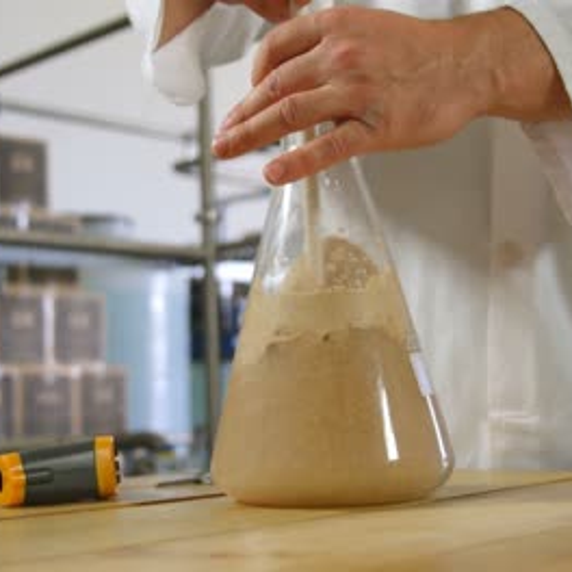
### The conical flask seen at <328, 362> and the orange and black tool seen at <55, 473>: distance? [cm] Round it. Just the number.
22

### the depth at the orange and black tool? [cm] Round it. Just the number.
120

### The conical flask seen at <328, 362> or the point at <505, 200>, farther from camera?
point at <505, 200>

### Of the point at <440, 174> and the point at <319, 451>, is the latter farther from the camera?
no

